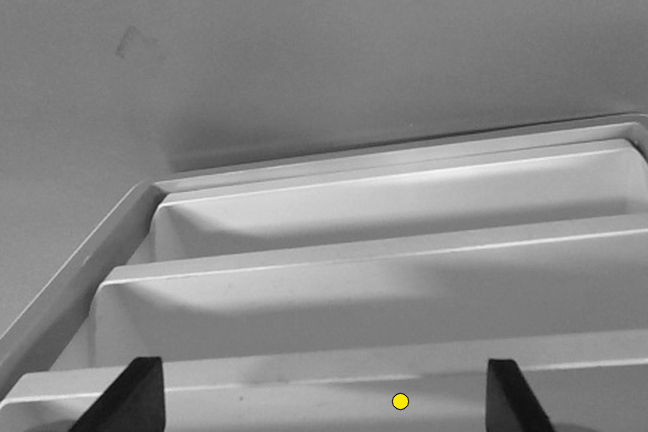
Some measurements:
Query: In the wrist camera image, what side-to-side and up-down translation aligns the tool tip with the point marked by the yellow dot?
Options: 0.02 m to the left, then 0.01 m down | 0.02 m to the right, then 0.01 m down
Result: 0.02 m to the right, then 0.01 m down
